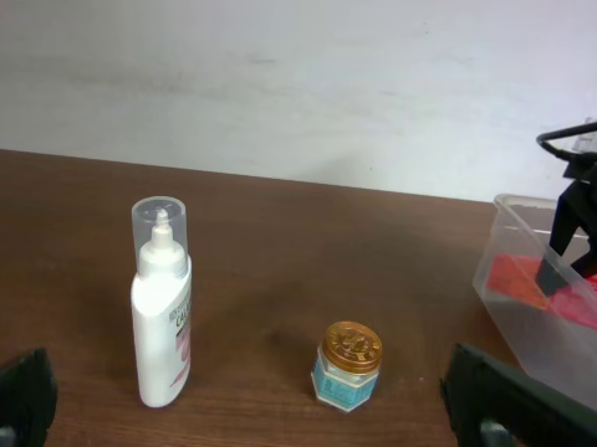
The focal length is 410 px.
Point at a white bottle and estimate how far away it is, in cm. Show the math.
Pixel: (162, 281)
Edge pixels: (132, 302), (189, 302)
Size in the image = 189 - 132 = 57 px
Physical size ≈ 3.4 cm
Depth = focal length * physical size / size in the image = 410 * 3.4 / 57 = 24.5 cm
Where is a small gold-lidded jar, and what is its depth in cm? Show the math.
Pixel: (345, 373)
Edge pixels: (333, 405), (360, 325)
Size in the image = sqrt((360 - 333)^2 + (405 - 325)^2) = 84 px
Physical size ≈ 5.9 cm
Depth = focal length * physical size / size in the image = 410 * 5.9 / 84 = 28.8 cm
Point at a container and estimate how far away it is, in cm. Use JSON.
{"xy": [582, 353], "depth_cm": 27.7}
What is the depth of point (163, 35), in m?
0.548
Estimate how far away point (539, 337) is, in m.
0.318
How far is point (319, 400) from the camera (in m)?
0.288
